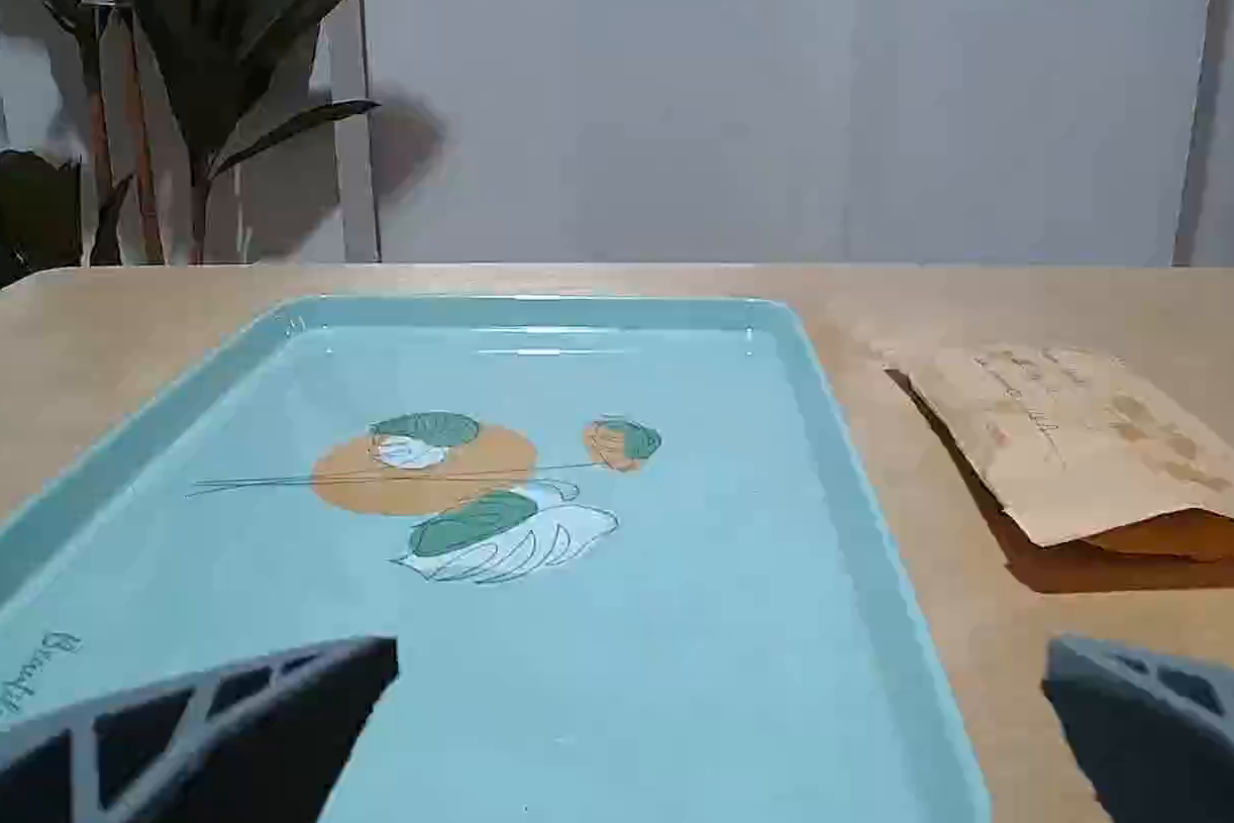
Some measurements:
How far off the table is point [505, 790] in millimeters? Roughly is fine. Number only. 0
